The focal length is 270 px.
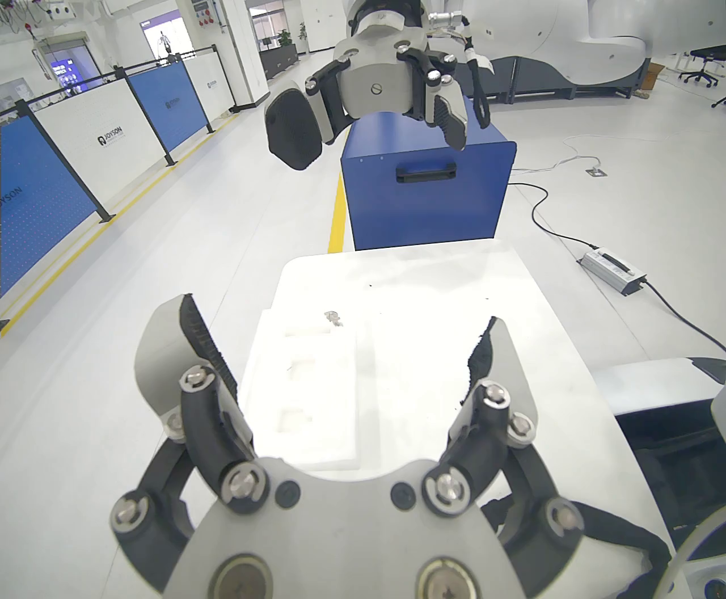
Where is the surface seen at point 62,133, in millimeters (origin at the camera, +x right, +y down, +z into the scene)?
(-2754, -1658, 2353)

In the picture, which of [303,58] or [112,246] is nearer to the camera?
[112,246]

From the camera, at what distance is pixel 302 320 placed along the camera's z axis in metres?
0.560

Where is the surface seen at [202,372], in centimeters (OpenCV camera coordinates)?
(-4.5, 2.1, 8.2)

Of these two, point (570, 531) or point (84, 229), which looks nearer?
point (570, 531)

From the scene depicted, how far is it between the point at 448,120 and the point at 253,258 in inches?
71.87

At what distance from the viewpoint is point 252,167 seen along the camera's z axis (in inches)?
121.98

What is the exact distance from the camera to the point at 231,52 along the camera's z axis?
4.741 m

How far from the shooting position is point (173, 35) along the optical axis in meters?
4.455

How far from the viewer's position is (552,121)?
2829 millimetres

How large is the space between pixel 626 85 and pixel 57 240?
6.661 m

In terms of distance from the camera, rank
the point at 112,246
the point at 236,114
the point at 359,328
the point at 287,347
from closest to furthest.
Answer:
the point at 287,347
the point at 359,328
the point at 112,246
the point at 236,114

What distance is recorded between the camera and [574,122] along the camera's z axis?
107.07 inches

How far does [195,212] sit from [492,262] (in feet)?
8.869

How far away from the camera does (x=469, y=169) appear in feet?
2.088

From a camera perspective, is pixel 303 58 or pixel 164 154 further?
pixel 303 58

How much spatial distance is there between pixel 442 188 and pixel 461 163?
6.7 cm

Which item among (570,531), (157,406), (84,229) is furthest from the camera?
(84,229)

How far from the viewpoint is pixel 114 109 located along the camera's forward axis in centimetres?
290.8

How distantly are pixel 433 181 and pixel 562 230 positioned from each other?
1.472m

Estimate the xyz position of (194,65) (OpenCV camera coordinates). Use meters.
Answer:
(-2.544, -3.974, 4.230)

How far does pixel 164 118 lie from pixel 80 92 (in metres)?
1.179

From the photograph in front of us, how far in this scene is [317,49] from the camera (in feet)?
18.925
